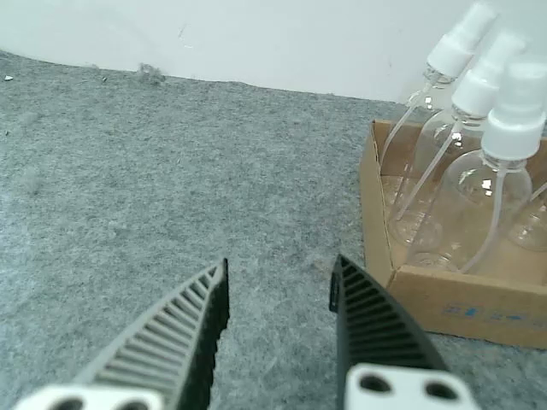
(1) So how much further back is the spot at pixel <68, 342> than the spot at pixel <532, 148>, then, in millimeters? Reply in plain English.
Solution: The range offset of the spot at pixel <68, 342> beyond the spot at pixel <532, 148> is 52 millimetres.
(2) How much farther away does the spot at pixel <507, 161> sit than the spot at pixel <167, 329>, in millimeters? Reply in plain English.
Solution: Compared with the spot at pixel <167, 329>, the spot at pixel <507, 161> is farther from the lens by 93 millimetres.
(3) The spot at pixel <280, 343> is it farther from camera than the spot at pixel <45, 32>?
Solution: No
(4) I want to know how far the spot at pixel <39, 217> is from the camera. I need it in millimeters. Reply in plain English.
Solution: The spot at pixel <39, 217> has a depth from the camera of 308 millimetres.
(5) Estimate the distance that separates the spot at pixel <167, 329> and the spot at pixel <45, 32>. I need it in millimeters. Reply in plain English.
Solution: Measured in 3D, the distance from the spot at pixel <167, 329> to the spot at pixel <45, 32> is 537 millimetres.
